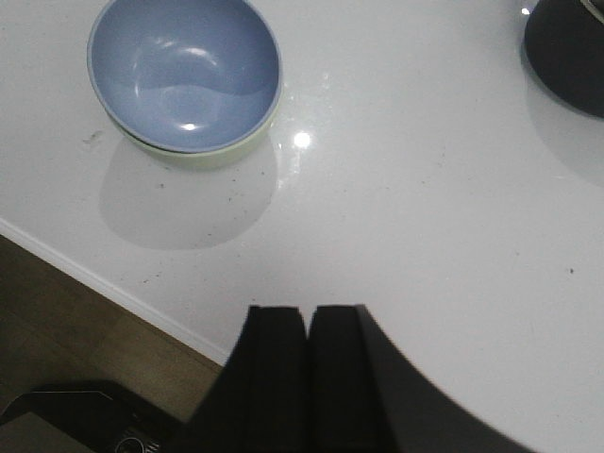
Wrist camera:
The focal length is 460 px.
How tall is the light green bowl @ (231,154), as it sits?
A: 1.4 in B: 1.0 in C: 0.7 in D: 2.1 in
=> D
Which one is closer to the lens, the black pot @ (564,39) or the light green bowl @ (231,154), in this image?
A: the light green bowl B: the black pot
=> A
